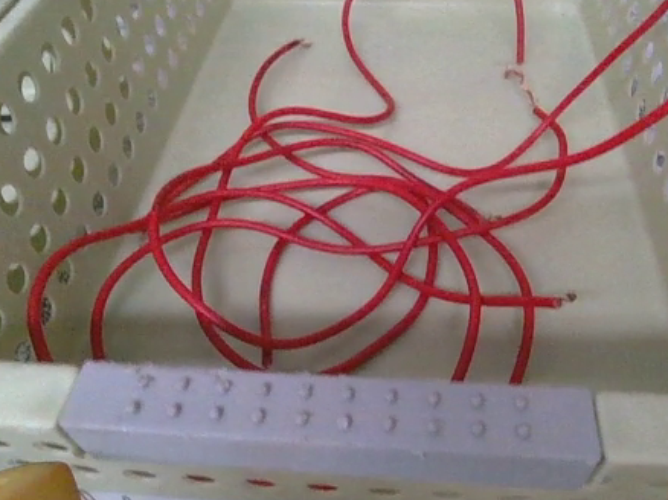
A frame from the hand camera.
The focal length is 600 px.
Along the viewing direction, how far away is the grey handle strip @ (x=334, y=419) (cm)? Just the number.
8.5
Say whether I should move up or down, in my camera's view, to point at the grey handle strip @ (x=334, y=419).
up
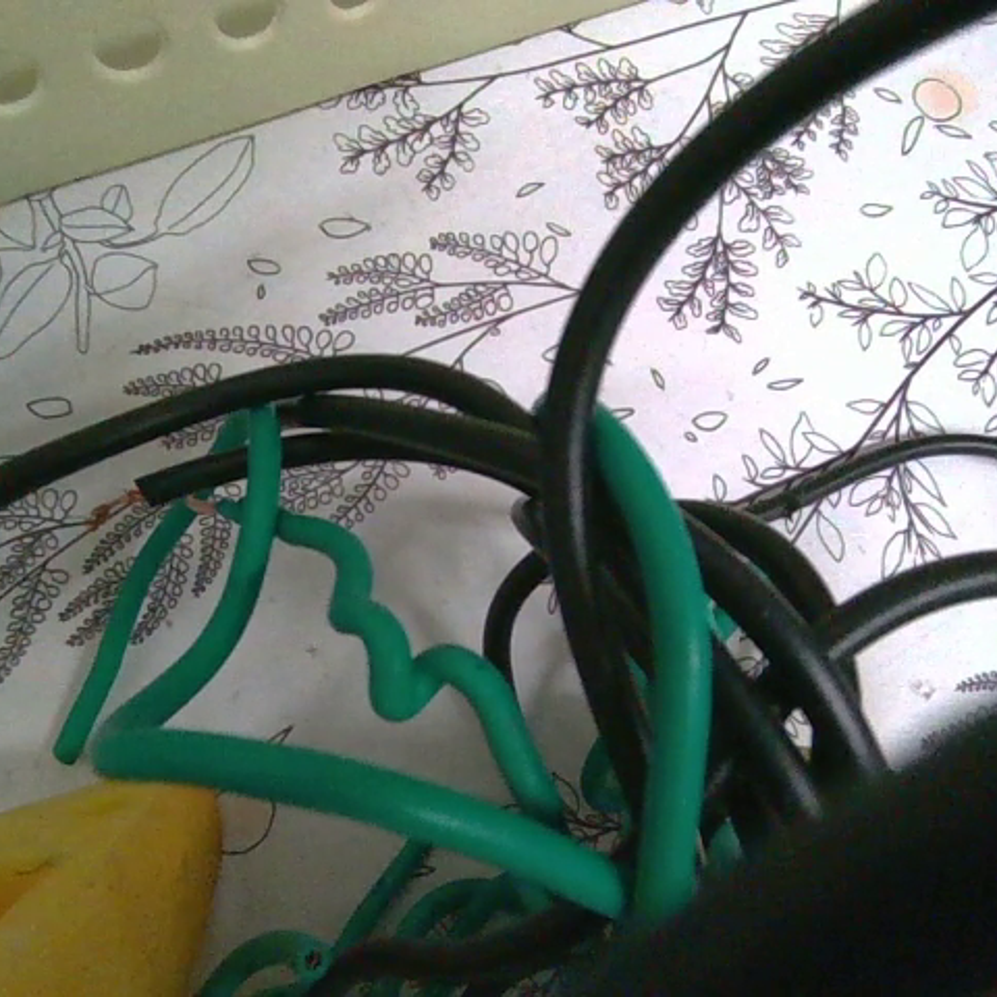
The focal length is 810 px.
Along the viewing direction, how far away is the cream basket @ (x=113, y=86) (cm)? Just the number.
9.9
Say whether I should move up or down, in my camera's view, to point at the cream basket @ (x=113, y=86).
up
